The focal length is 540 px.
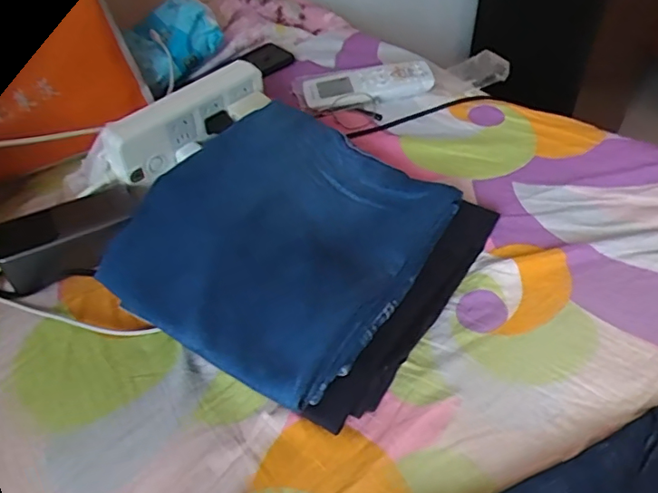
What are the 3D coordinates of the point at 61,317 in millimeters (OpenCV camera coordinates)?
(-236, 63, 480)

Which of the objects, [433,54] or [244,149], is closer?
[244,149]

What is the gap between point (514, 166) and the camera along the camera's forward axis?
1.875 feet

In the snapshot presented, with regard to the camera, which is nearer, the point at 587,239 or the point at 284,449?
the point at 284,449

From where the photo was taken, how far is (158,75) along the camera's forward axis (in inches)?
26.84

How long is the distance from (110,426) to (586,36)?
1.449m

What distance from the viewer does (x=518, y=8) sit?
1285 mm

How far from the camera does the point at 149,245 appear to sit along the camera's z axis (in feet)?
1.465

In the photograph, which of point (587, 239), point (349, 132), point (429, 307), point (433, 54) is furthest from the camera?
point (433, 54)

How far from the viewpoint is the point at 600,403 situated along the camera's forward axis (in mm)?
402

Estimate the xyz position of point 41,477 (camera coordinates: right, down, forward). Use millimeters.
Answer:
(-206, 165, 389)

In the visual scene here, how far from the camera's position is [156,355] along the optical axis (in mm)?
456

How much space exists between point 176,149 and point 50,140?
0.118 meters

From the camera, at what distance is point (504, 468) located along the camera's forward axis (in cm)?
37.6

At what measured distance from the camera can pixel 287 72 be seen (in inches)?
26.99

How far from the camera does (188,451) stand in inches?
15.65

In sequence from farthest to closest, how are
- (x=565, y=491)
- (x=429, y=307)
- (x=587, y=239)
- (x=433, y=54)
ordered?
(x=433, y=54)
(x=587, y=239)
(x=429, y=307)
(x=565, y=491)

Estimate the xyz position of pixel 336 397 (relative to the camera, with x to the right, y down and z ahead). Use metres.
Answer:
(0.006, 0.109, 0.392)

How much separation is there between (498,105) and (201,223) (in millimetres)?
384

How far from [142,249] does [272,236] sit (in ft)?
0.351

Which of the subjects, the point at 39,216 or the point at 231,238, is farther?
the point at 39,216

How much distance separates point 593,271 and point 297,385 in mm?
287

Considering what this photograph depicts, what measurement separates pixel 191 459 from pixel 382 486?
138 millimetres
